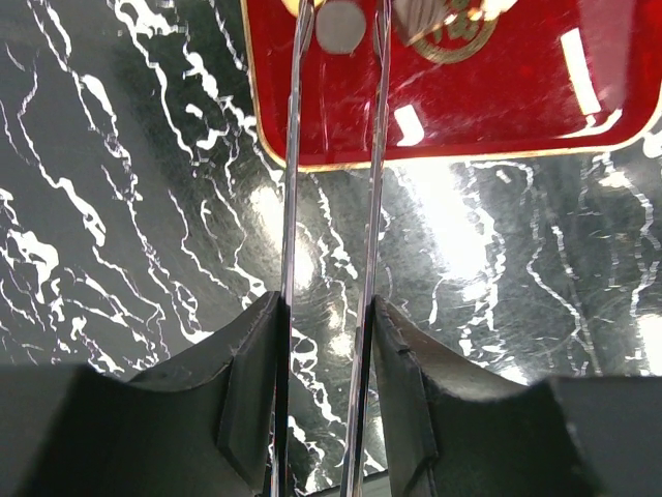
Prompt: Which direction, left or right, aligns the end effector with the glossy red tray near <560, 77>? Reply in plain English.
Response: Horizontally, the glossy red tray near <560, 77> is offset from the gripper to the right.

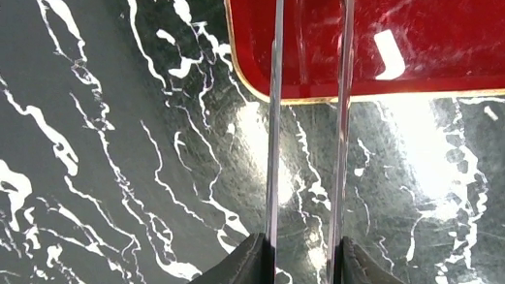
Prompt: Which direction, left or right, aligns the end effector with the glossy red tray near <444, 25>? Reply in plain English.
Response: Horizontally, the glossy red tray near <444, 25> is offset from the gripper to the right.

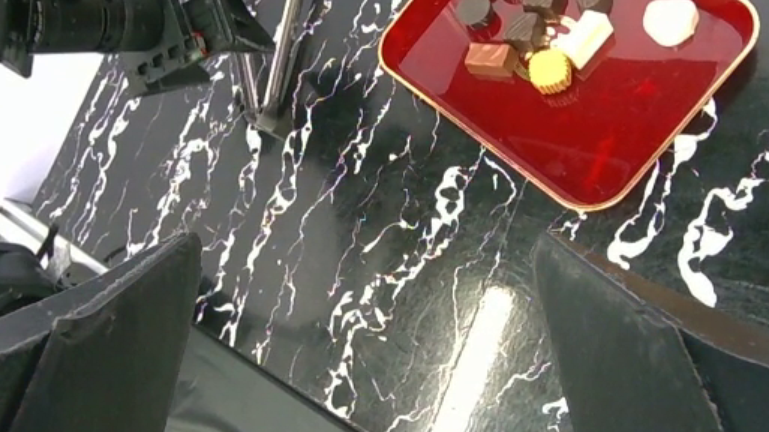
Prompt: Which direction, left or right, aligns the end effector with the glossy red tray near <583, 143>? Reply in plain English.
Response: Horizontally, the glossy red tray near <583, 143> is offset from the gripper to the right.

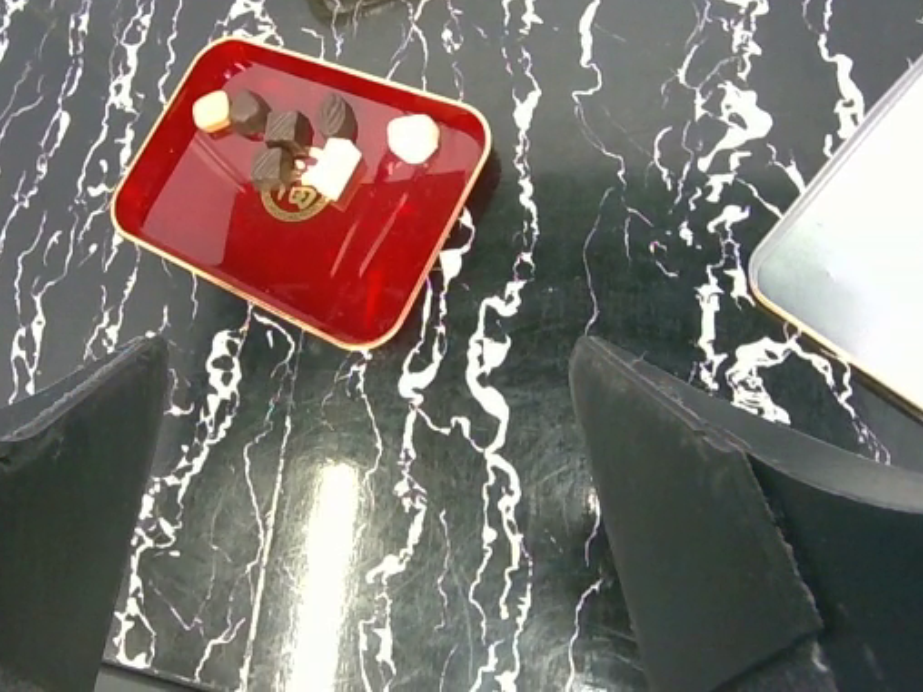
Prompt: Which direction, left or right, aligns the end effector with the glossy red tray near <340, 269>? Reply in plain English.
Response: Horizontally, the glossy red tray near <340, 269> is offset from the gripper to the left.

